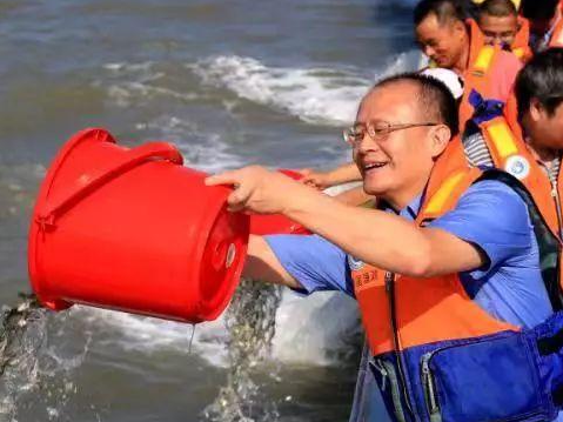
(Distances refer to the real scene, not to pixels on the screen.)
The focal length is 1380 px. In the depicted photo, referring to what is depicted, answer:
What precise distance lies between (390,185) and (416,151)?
0.31ft

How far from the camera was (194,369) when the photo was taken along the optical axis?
7.43 meters

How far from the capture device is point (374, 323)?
3096mm

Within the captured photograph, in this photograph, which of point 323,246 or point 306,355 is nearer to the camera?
point 323,246

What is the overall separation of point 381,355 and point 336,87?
10871mm

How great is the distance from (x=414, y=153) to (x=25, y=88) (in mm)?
10821

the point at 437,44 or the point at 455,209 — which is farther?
the point at 437,44

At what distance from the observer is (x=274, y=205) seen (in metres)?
2.71

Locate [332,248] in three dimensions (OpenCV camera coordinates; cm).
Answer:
(12, 9, 332)

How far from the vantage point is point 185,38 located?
15780 millimetres

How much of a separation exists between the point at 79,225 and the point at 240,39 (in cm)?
1303

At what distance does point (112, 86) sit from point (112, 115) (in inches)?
35.5

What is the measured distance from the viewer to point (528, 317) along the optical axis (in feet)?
9.95

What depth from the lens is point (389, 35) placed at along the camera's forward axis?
53.2 ft

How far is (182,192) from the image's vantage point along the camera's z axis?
2.96 metres

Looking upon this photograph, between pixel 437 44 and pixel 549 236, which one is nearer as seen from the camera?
pixel 549 236

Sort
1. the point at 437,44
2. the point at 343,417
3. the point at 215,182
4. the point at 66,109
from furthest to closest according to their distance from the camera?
the point at 66,109
the point at 343,417
the point at 437,44
the point at 215,182

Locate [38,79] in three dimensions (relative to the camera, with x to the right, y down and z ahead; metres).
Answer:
(-2.43, -1.31, 13.75)

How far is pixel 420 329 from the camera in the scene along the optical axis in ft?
9.84

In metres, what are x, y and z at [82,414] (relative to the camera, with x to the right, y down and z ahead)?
(-1.01, 1.03, 6.99)

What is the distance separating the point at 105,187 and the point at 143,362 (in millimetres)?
4623

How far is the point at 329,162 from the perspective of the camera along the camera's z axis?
11107mm

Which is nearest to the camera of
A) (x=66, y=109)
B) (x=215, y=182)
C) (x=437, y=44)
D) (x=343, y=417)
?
(x=215, y=182)
